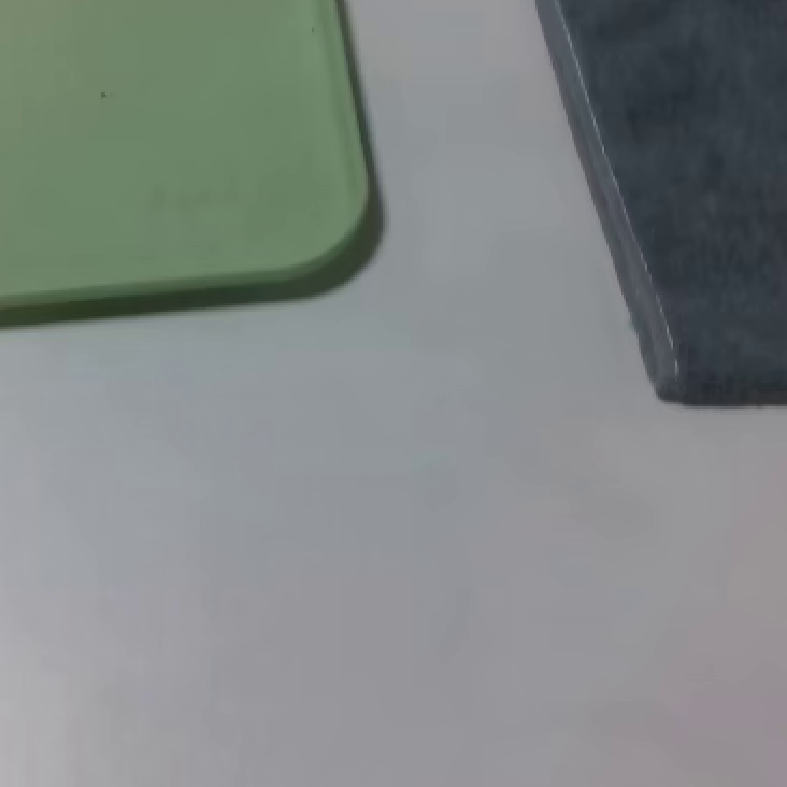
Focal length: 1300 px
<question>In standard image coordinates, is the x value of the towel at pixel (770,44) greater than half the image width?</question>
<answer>Yes.</answer>
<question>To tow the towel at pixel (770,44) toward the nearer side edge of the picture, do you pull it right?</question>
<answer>Yes.</answer>
